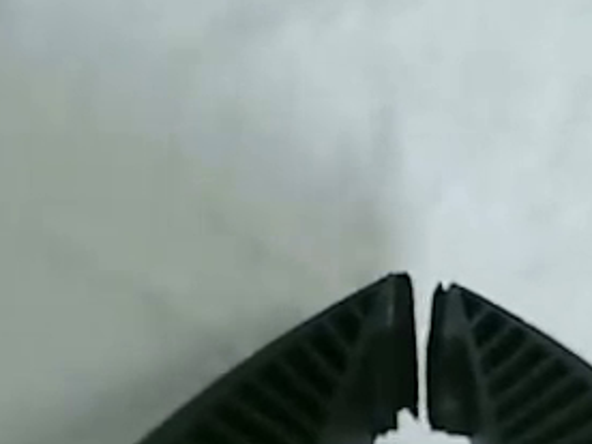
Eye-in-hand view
- Tell me how far into the scene the spot at 46,108 sits, measured from the camera. Round it.
- Roughly 0.13m from the viewpoint.
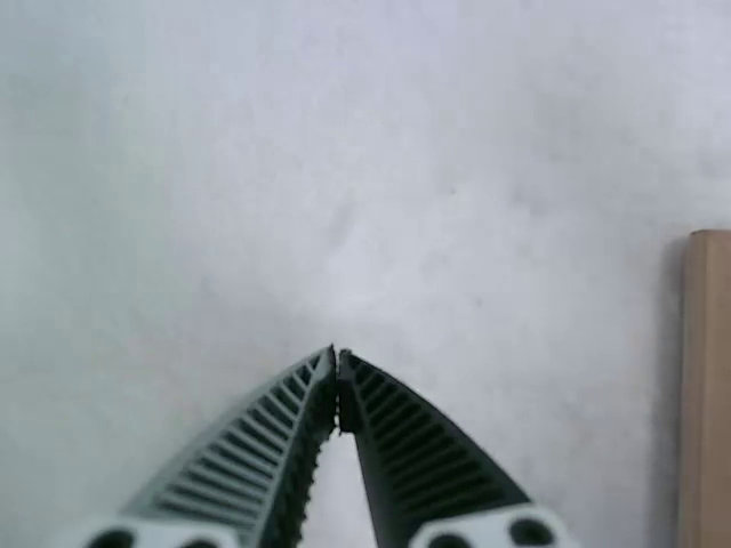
- Tell me how far into the scene the spot at 657,379 sits, measured from the camera. Round it.
- Roughly 0.14m from the viewpoint.
